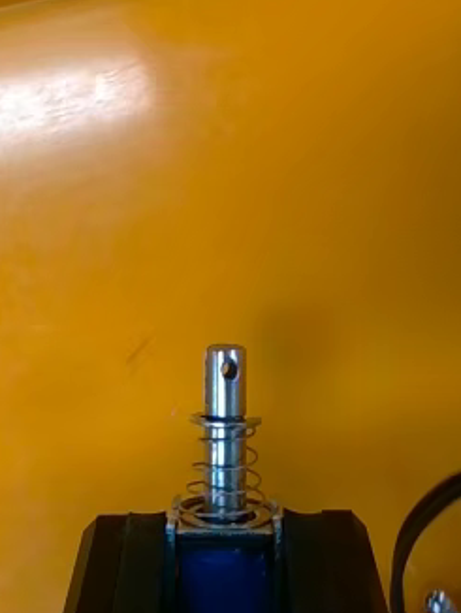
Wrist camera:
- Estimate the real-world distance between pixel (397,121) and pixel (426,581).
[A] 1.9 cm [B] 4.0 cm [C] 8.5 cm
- [C]
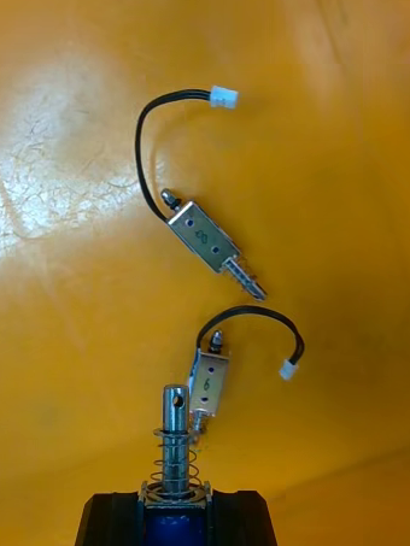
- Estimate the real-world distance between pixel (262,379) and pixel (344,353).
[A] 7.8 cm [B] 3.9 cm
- [B]
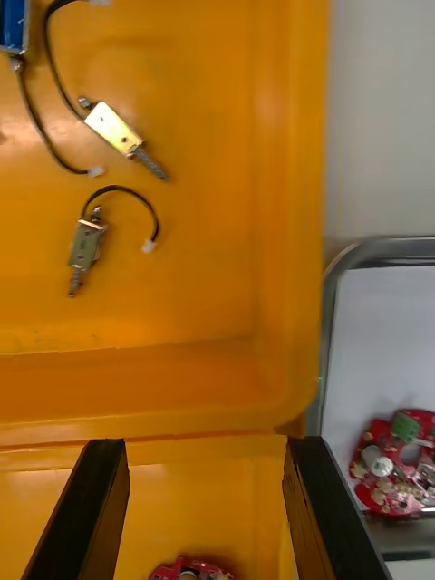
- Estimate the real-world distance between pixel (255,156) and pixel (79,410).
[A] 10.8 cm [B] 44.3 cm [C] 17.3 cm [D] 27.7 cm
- [C]
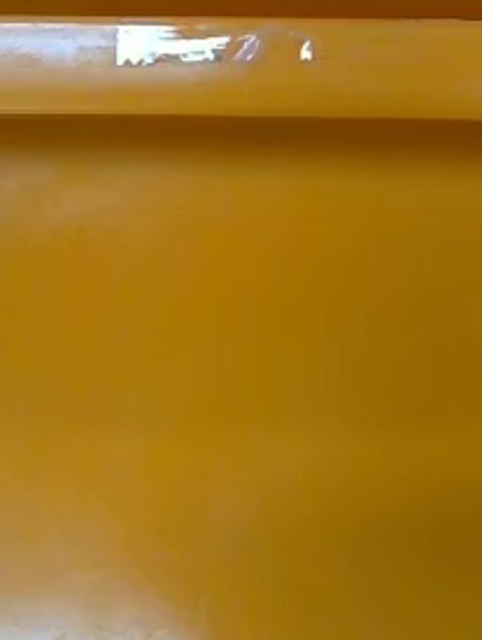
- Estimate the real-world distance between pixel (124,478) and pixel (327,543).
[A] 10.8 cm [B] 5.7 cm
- [B]
